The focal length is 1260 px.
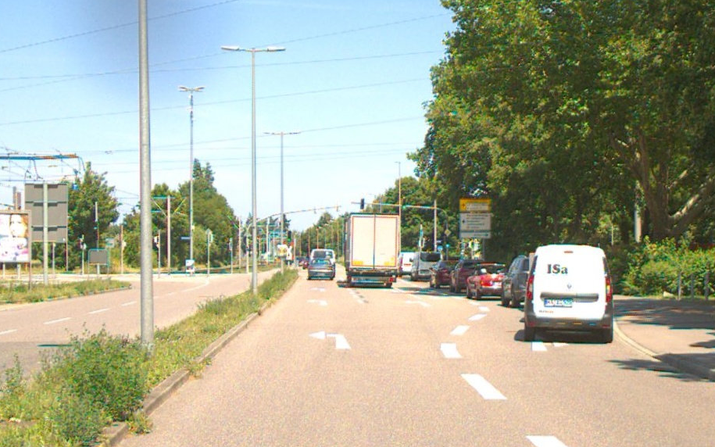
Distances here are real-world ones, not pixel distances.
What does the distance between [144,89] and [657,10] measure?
21.5 meters

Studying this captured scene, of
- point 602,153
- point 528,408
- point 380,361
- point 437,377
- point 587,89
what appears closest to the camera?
point 528,408

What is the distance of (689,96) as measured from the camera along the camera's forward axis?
3706 centimetres

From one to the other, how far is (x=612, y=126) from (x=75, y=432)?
44.5m

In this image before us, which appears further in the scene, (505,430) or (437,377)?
(437,377)

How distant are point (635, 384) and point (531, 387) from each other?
155 centimetres

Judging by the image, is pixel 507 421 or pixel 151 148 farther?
pixel 151 148

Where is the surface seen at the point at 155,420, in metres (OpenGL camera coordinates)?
(-1.91, -1.78, -11.93)

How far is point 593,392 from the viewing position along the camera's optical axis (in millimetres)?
15126

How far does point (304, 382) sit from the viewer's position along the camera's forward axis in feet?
51.9

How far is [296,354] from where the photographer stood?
20.4m

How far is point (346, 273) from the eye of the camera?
74827 mm

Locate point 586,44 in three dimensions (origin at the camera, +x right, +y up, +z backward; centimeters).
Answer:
(1048, 782, -5779)

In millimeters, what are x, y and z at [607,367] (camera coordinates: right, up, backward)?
(3748, -2064, -18846)

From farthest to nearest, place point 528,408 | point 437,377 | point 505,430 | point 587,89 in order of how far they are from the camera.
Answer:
point 587,89 → point 437,377 → point 528,408 → point 505,430

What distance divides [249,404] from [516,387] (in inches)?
155

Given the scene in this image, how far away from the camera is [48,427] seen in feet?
32.3

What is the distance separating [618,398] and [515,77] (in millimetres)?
38030

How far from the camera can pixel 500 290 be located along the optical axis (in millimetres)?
48423

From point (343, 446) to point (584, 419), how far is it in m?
3.13

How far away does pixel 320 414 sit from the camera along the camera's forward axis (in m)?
12.5

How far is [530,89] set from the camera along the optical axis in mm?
50241

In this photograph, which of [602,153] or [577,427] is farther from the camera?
[602,153]
